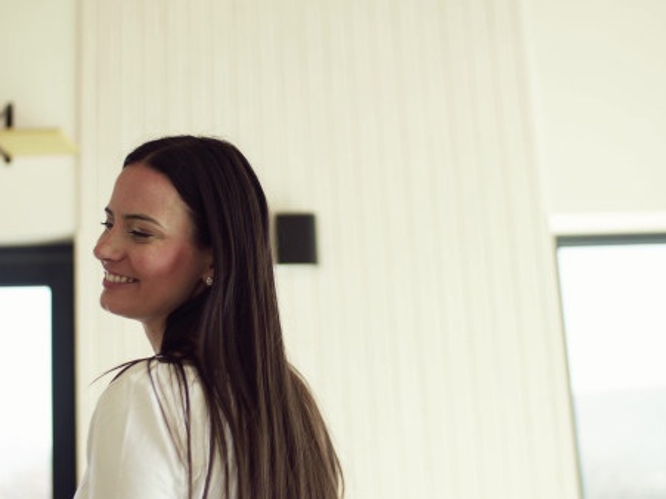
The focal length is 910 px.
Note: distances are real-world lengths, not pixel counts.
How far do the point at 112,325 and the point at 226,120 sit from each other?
69 cm

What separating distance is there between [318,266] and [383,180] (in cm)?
32

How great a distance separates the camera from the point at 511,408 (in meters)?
2.60

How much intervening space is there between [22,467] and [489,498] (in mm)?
1370

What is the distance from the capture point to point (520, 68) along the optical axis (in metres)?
2.77

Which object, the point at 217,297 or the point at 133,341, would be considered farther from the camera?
the point at 133,341

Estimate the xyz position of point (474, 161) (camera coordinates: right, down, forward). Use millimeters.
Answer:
(421, -262, 2721)

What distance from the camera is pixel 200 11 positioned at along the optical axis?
275 cm

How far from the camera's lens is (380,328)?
2.62m

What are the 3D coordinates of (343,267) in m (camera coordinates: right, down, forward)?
(0.03, 0.05, 2.64)

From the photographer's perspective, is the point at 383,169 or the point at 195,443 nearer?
the point at 195,443

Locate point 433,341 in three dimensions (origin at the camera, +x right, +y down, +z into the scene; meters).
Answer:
(0.29, 0.26, 2.62)

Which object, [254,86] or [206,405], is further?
[254,86]

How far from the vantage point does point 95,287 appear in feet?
8.49

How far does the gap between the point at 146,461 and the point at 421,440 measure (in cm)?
174

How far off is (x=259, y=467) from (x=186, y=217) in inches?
12.8

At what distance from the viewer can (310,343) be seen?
102 inches

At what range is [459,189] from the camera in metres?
2.70

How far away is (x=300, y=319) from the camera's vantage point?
261cm

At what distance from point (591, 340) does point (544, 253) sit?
44cm

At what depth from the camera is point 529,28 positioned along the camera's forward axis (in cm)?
281
